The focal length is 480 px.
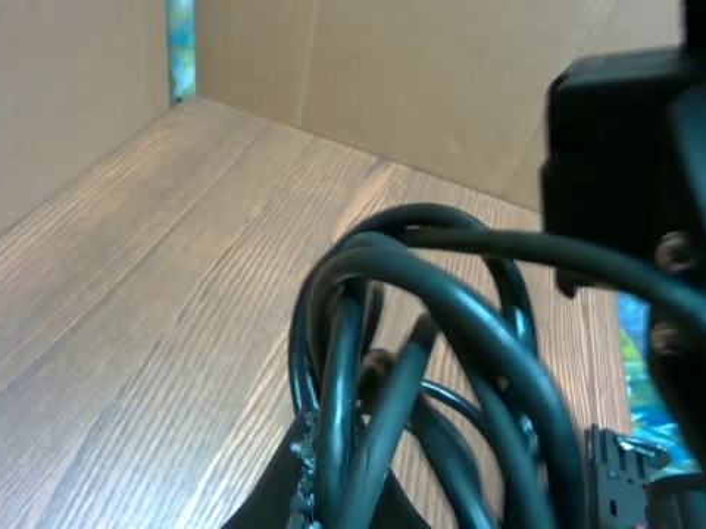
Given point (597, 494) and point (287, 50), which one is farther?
point (287, 50)

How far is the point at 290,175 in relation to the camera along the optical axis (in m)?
0.778

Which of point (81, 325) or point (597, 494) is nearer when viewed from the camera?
point (597, 494)

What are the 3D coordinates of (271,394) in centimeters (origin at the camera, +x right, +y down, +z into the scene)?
(-8.8, 13.9, 50.9)

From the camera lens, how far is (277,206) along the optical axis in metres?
0.719

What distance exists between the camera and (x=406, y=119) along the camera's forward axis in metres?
0.799

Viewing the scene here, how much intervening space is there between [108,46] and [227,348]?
1.503ft

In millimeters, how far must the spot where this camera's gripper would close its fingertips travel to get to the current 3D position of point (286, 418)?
424

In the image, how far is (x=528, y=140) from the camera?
0.763 meters

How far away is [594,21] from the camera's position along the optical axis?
63.4cm

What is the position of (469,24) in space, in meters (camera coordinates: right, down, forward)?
(0.165, -0.340, 0.678)

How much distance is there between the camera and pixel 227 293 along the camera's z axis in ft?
1.932

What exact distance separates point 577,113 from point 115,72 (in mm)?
739

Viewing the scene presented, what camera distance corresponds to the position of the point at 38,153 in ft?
1.952

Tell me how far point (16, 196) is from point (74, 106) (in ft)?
0.464

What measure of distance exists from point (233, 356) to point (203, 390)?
5.0 cm

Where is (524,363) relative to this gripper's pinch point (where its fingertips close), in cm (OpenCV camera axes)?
(3.7, -1.5, -0.1)

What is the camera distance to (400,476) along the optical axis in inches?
18.73

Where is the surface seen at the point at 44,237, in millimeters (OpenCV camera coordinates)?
(-390, -34, 589)

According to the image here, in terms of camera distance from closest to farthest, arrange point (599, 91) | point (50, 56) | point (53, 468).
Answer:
point (599, 91) → point (53, 468) → point (50, 56)

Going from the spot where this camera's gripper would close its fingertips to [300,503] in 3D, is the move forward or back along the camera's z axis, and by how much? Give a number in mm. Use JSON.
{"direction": "back", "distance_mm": 35}

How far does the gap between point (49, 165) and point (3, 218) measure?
90mm

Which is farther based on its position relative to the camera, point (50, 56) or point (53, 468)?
point (50, 56)

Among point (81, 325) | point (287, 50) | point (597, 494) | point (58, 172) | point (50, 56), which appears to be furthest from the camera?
point (287, 50)

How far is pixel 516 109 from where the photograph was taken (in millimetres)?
736

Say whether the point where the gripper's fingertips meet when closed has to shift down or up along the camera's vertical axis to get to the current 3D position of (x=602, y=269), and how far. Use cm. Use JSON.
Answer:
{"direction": "up", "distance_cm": 3.3}

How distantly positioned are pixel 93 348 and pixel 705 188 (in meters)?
0.551
